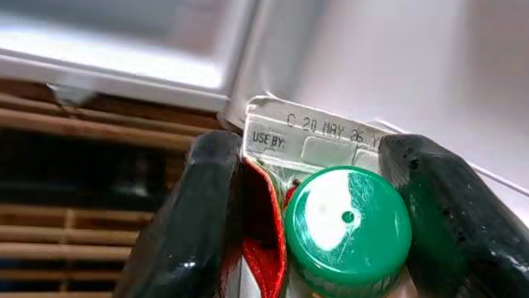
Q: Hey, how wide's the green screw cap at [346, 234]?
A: 2.5 centimetres.
